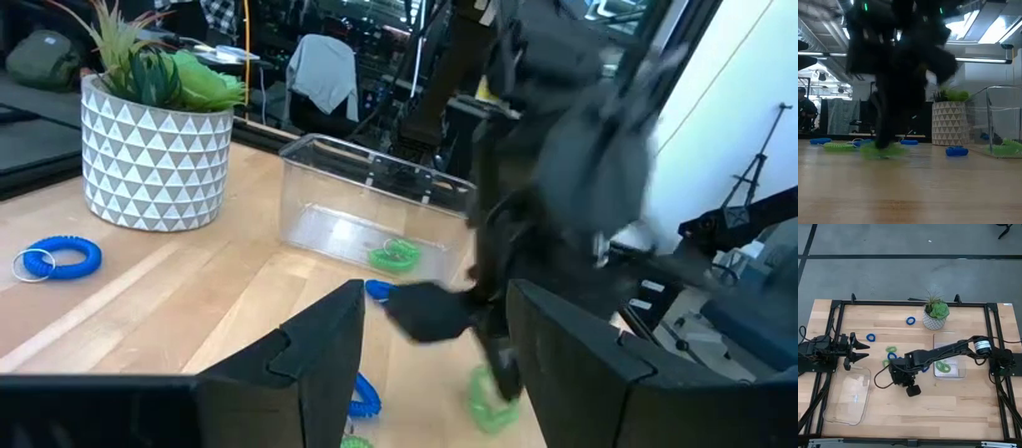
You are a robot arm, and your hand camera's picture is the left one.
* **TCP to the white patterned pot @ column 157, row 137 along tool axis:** 27 cm
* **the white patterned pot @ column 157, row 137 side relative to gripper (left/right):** Left
